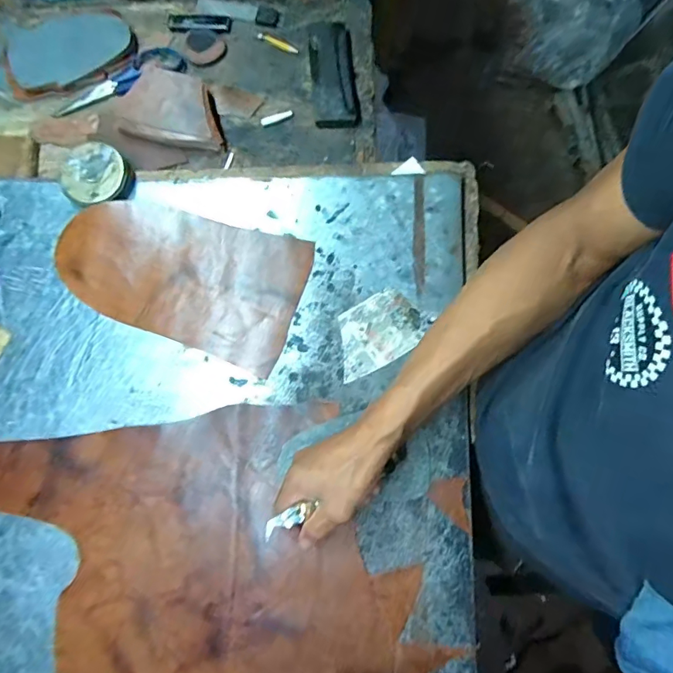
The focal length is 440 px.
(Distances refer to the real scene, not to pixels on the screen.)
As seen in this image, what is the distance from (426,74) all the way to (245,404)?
4.960 feet

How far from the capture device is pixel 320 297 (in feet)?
1.632

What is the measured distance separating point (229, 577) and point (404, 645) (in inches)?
7.20

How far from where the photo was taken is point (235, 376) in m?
0.485

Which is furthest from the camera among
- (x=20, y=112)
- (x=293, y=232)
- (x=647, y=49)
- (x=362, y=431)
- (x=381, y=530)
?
(x=647, y=49)

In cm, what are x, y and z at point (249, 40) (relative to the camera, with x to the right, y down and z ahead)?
(-11.7, -39.5, 58.9)

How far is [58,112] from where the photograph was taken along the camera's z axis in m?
0.576

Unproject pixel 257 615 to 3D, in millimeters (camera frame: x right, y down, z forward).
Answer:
(-78, 277, 442)

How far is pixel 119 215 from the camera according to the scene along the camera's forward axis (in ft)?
1.687

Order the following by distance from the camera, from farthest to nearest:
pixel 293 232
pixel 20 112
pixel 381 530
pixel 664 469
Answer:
pixel 20 112 → pixel 293 232 → pixel 381 530 → pixel 664 469

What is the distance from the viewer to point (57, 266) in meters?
0.512

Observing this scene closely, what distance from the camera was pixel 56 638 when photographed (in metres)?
0.439

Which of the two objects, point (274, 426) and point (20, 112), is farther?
point (20, 112)

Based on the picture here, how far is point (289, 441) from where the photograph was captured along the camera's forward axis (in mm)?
470

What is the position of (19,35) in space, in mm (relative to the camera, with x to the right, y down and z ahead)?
(-416, -394, 579)

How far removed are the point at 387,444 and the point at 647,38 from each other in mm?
1647

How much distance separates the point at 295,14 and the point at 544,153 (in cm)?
131.1

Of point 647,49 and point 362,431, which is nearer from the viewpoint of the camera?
point 362,431

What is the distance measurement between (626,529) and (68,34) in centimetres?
80.1

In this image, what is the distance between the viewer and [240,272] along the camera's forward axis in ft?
1.661

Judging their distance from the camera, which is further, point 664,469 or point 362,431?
point 362,431

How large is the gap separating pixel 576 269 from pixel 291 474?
0.294m

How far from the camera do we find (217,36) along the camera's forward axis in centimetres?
59.0
